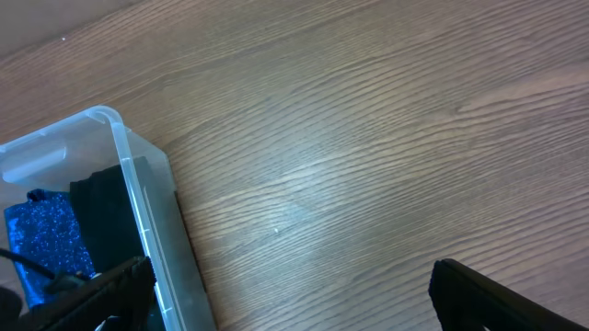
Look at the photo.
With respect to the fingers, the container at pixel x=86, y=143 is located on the left.
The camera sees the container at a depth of 363 millimetres.
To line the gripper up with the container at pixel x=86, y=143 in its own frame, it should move 253 millimetres left and 57 millimetres down.
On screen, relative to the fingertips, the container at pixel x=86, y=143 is higher.
